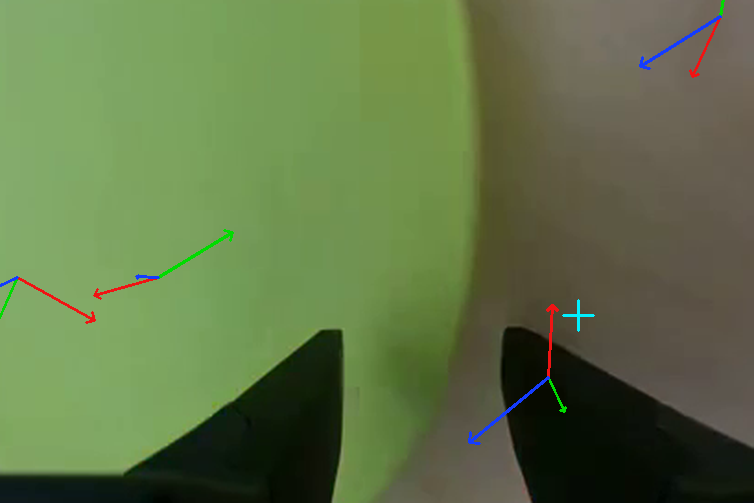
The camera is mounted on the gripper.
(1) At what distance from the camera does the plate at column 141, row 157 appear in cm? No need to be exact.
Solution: 14
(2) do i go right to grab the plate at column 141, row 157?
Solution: No
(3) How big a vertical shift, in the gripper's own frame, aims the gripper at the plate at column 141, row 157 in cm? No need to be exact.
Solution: up: 3
